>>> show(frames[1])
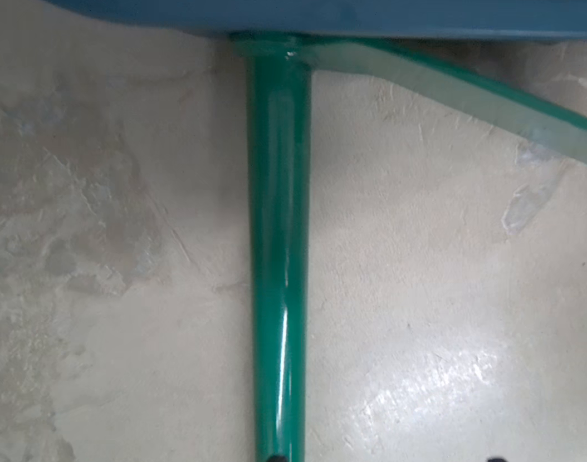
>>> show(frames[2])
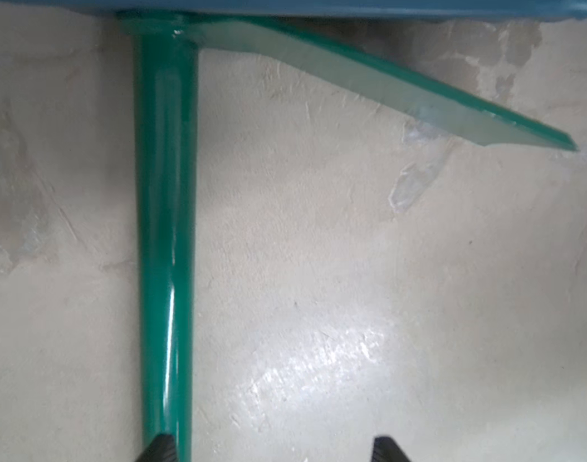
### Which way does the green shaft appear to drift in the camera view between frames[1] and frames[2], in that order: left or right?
Left.

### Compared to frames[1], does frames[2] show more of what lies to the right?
Yes.

